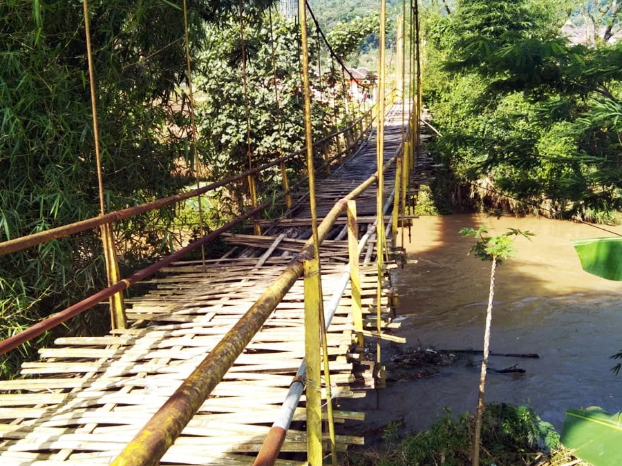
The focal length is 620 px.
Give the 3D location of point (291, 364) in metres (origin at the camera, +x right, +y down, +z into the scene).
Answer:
(-0.07, 0.43, 2.02)

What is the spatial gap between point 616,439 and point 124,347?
1.70m

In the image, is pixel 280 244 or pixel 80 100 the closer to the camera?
pixel 80 100

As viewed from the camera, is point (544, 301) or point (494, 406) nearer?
point (494, 406)

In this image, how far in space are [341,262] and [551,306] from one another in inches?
220

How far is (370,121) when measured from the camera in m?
12.6

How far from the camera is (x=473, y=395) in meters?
5.44

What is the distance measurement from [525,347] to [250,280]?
185 inches

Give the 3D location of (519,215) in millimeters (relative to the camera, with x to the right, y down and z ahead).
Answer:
(4210, -349, 12583)

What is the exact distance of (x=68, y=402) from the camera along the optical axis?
6.30ft

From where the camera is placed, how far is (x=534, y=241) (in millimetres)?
11187

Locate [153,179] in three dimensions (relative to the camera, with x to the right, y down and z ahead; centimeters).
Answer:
(-97, -33, 376)

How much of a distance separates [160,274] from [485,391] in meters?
3.55

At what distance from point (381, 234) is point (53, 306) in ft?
5.82

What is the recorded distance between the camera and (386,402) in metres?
5.23

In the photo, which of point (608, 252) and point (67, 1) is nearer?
point (608, 252)

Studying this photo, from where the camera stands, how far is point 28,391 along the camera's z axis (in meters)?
2.46

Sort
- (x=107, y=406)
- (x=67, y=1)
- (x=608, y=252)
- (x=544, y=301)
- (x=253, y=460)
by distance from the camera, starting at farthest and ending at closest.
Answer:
(x=544, y=301)
(x=67, y=1)
(x=608, y=252)
(x=107, y=406)
(x=253, y=460)

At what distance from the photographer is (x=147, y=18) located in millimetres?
3405

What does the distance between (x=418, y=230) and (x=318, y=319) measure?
1143cm

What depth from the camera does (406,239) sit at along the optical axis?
11793 mm

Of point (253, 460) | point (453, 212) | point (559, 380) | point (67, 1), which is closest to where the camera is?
point (253, 460)

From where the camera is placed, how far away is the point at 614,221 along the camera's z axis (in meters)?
11.2
